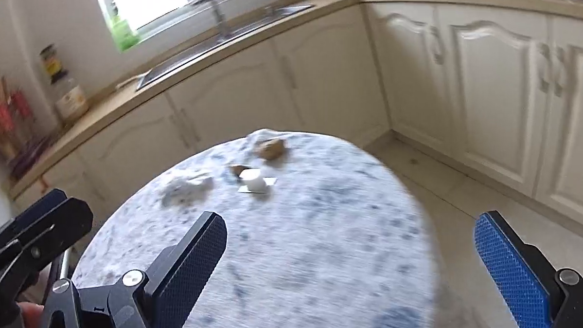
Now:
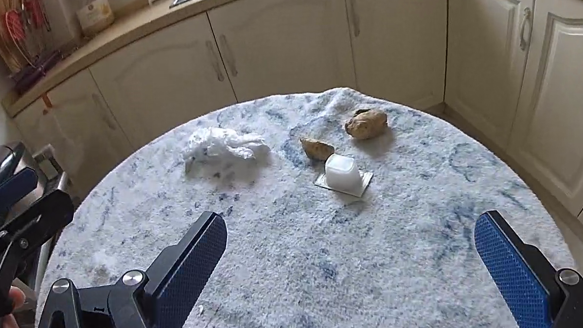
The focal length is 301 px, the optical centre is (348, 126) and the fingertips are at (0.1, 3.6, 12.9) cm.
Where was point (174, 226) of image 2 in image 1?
[157, 236]
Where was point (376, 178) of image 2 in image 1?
[278, 181]
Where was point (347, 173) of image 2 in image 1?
[254, 179]
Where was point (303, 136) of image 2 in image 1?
[232, 165]
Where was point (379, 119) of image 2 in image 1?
[278, 143]
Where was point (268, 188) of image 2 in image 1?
[212, 200]
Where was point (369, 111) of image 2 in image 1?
[272, 139]
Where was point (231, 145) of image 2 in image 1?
[188, 179]
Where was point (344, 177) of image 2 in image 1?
[253, 182]
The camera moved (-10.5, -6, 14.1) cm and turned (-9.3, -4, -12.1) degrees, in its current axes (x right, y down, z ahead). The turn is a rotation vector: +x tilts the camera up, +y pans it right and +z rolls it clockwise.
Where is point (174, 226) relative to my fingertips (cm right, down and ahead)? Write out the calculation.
Match in image 1: (157, 236)
Lens distortion: large, but it has little effect on this depth
With the camera's turn undone = (157, 236) rotated by (9.3, 4, 12.1) degrees = (179, 144)
Disparity in y = 144 - 226 = -82 px
Pixels from centre = 144 - 126 = 18 px
Depth = (focal length * move down - pixels from centre * move ahead) / disparity = (301 * (-6) - 18 * 14.1) / (-82) = (-1806 - 253.8) / (-82) = -2059.8 / (-82) = 25.1 cm
Right of the camera ≈ -17.3 cm
Down from the camera ≈ 9.9 cm
From the fingertips = (right, down, depth) - fingertips = (-17.3, 9.9, 25.1) - (0.1, 3.6, 12.9) = (-17.4, 6.3, 12.2) cm
If I closed now, would that point be between the fingertips? no
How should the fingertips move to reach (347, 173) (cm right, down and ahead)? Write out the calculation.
Match in image 1: (254, 179)
Lens distortion: too large to triangulate
Estimated depth ≈ 26.5 cm
Right of the camera = (x - centre x) * depth / focal length = (347 - 348) * 26.5 / 301 = -0.1 cm
Down from the camera = (y - centre y) * depth / focal length = (173 - 126) * 26.5 / 301 = 4.1 cm
From the fingertips = (right, down, depth) - fingertips = (-0.1, 4.1, 26.5) - (0.1, 3.6, 12.9) = (-0.2, 0.5, 13.6) cm
If I closed now, would that point be between the fingertips? no
